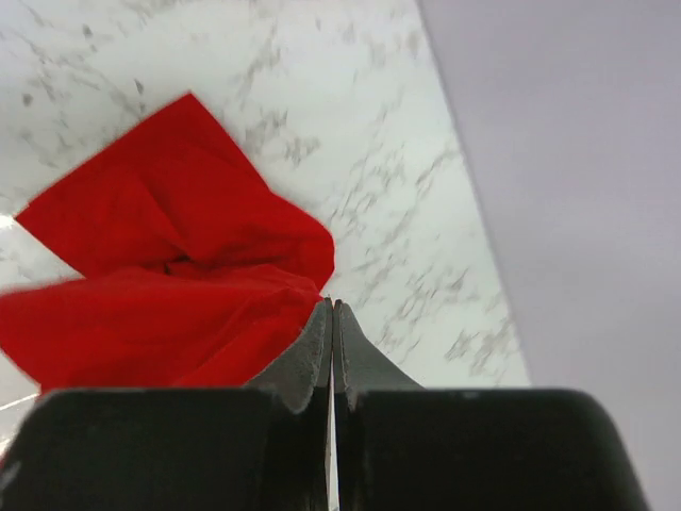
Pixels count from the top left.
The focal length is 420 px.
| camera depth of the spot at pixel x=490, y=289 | 23.0 in |
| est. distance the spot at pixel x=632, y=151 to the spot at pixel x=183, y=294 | 17.7 in |
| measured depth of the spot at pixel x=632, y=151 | 16.4 in |
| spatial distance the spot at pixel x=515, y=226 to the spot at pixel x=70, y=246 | 20.2 in |
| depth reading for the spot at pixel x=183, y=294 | 12.4 in |
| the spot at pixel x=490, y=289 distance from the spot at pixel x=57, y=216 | 20.3 in |
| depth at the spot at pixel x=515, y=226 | 22.0 in |
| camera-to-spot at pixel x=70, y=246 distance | 13.9 in |
